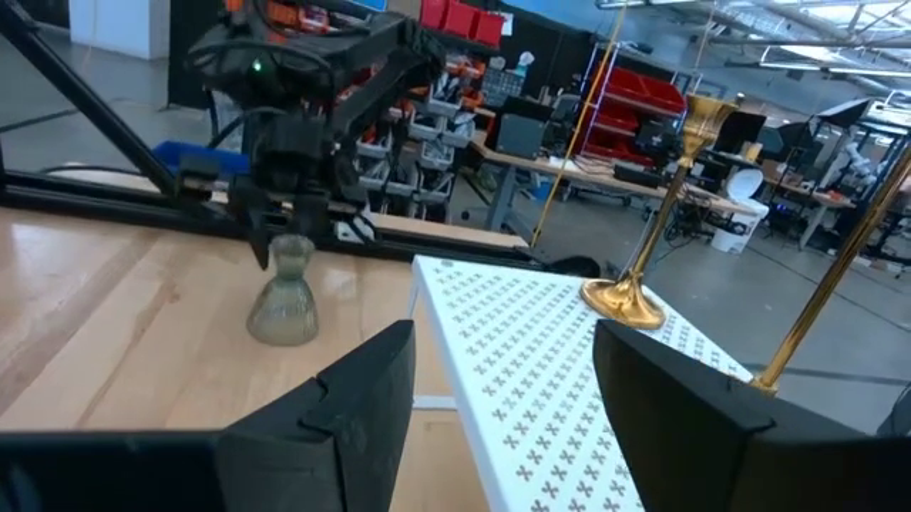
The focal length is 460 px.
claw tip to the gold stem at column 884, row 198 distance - 8 inches
